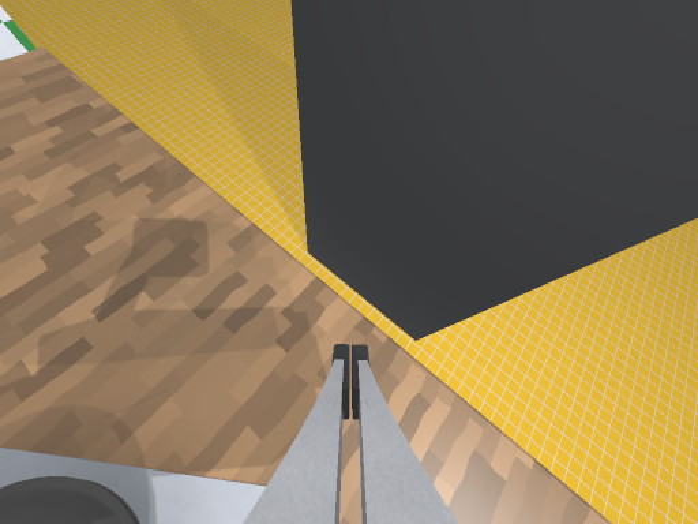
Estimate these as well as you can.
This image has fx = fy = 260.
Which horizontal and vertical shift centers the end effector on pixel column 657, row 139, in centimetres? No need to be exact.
Right by 31cm, up by 12cm
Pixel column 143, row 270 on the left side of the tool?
Yes
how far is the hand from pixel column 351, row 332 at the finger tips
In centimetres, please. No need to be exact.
6cm
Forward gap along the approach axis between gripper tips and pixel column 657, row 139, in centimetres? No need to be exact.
19cm
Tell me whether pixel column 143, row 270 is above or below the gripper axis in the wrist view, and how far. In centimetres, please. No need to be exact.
Up by 2cm
